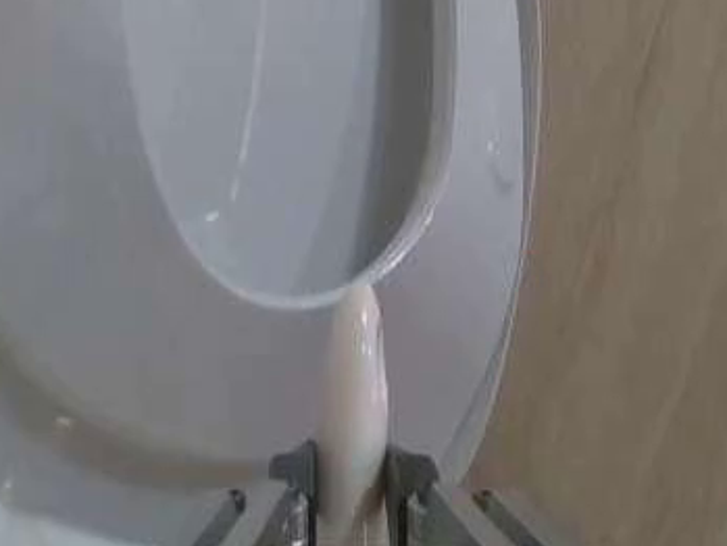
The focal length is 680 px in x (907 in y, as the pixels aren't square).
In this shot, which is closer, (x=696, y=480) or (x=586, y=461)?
(x=696, y=480)

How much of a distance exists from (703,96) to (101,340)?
63.4cm

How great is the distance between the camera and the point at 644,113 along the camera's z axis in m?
0.729

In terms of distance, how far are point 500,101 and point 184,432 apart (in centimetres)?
23.9

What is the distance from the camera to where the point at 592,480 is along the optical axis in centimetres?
64.6

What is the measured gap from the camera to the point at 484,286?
0.399 metres

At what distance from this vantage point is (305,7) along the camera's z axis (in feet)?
1.295

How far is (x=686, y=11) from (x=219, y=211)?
0.600m

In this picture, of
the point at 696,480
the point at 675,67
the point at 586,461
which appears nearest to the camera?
the point at 696,480

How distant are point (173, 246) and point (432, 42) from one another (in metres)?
0.202

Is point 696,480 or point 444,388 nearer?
point 444,388

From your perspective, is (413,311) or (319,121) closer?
(413,311)

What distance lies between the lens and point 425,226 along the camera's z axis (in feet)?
1.197

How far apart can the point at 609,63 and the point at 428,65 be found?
44.6cm

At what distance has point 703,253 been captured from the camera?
647mm

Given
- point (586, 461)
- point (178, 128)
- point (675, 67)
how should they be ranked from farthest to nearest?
point (675, 67) → point (586, 461) → point (178, 128)

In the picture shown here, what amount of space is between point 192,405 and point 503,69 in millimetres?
246

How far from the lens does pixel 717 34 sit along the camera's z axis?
27.77 inches

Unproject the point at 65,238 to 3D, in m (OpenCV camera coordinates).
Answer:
(-0.114, -0.010, 0.251)

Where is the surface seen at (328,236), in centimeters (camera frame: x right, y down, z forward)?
(-2.2, -1.7, 40.8)

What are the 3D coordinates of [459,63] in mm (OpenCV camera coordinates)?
(54, -90, 390)

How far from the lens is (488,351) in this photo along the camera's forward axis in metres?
0.407

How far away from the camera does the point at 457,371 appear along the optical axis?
0.390 metres
